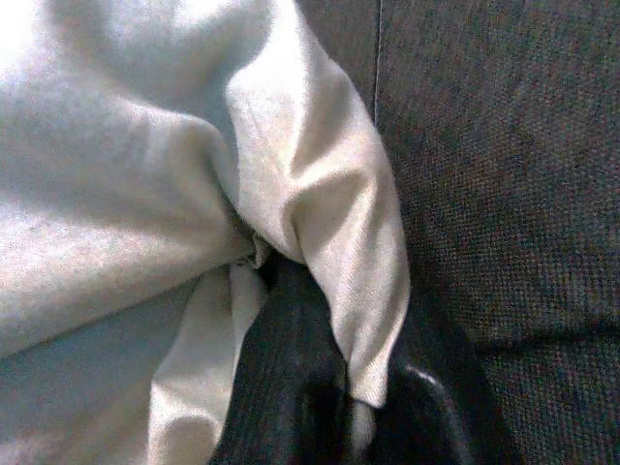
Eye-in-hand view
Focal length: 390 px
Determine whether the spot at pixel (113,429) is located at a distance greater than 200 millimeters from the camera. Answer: no
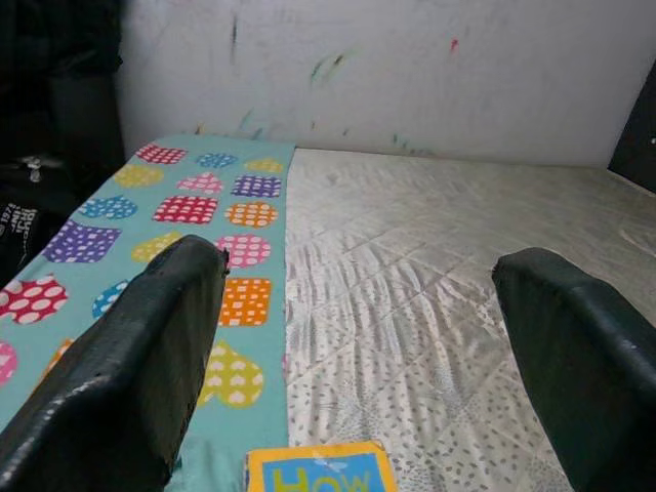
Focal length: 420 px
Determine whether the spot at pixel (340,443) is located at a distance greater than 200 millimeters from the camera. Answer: yes
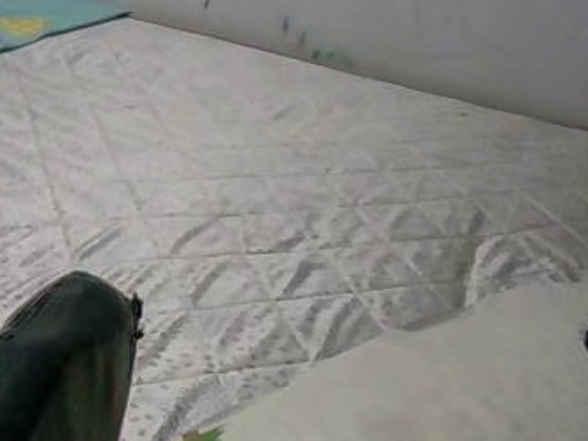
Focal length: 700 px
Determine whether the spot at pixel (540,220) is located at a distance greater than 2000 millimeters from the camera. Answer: no
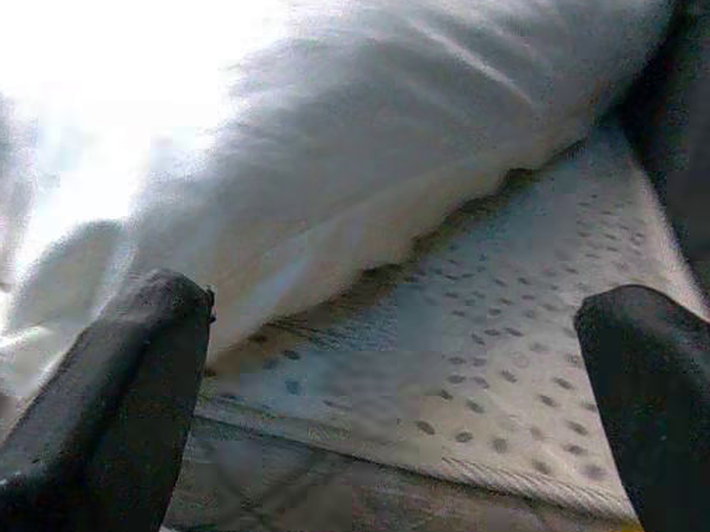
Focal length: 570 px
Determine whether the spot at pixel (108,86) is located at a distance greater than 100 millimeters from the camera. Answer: yes
